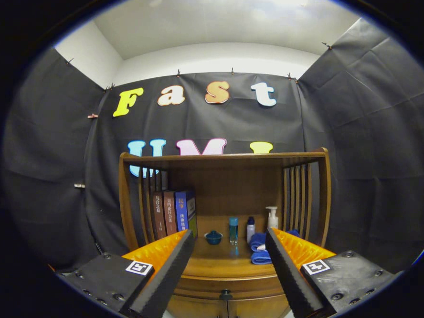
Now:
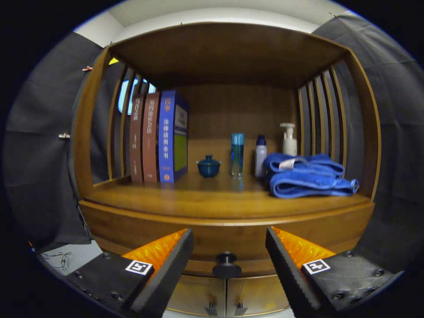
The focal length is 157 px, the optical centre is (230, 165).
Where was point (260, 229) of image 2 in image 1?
[242, 286]
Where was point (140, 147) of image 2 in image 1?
[165, 230]
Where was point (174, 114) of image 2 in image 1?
[187, 208]
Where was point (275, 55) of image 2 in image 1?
[259, 163]
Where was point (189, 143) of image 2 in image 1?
[197, 219]
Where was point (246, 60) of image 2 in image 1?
[237, 165]
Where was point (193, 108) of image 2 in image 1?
[198, 191]
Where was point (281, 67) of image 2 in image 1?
[266, 165]
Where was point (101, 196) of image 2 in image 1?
hidden
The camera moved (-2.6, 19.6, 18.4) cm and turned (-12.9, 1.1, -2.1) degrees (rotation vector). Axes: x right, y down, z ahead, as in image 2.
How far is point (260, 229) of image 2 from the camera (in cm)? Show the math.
Match in image 1: (242, 286)
Lens distortion: too large to triangulate
Depth ≈ 18.0 cm
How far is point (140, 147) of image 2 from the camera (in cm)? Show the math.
Match in image 1: (165, 230)
Lens distortion: too large to triangulate
Depth ≈ 34.3 cm
